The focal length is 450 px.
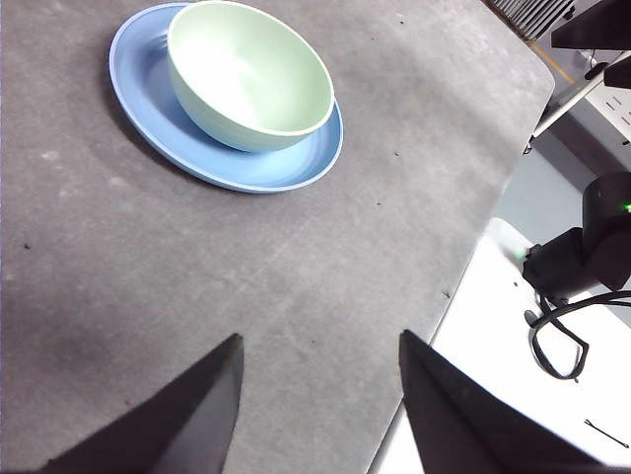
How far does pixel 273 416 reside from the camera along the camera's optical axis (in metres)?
0.288

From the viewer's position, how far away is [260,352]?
0.999 feet

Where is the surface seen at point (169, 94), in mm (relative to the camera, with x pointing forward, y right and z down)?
(371, -127, -118)

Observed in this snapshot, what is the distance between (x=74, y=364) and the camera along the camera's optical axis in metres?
0.249

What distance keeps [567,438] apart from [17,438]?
0.418 m

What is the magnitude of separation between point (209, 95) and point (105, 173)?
0.407ft

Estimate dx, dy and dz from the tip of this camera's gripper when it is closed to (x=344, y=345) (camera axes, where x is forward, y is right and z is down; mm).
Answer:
(215, 15, 52)

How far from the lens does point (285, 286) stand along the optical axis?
0.339 m

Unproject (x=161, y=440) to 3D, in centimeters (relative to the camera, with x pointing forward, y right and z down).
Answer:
(7.4, -2.7, 3.3)

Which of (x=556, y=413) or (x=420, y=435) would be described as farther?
(x=556, y=413)

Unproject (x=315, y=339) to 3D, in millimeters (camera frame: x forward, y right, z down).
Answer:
(329, -6, 75)

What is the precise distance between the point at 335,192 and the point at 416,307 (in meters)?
0.127

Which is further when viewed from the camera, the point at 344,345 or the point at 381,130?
the point at 381,130

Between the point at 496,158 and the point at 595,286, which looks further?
the point at 496,158

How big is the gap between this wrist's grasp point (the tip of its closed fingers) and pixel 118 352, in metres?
0.188

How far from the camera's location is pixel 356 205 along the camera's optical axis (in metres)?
0.417

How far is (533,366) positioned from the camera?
0.421 metres

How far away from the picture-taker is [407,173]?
18.73 inches

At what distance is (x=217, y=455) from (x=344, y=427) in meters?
0.225

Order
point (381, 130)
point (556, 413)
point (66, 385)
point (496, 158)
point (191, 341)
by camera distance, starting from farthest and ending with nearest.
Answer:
point (496, 158) → point (381, 130) → point (556, 413) → point (191, 341) → point (66, 385)

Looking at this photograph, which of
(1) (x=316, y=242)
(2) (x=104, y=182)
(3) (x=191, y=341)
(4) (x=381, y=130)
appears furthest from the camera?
(4) (x=381, y=130)

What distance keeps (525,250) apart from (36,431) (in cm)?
46.9

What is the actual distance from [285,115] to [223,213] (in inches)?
4.64

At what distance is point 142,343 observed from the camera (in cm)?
27.2

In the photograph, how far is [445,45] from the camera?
0.663m

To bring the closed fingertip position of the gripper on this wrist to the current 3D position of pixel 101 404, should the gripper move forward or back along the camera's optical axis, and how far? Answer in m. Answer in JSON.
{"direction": "forward", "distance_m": 0.124}

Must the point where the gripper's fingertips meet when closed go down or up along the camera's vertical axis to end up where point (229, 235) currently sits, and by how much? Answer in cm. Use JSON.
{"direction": "up", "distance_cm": 3.1}
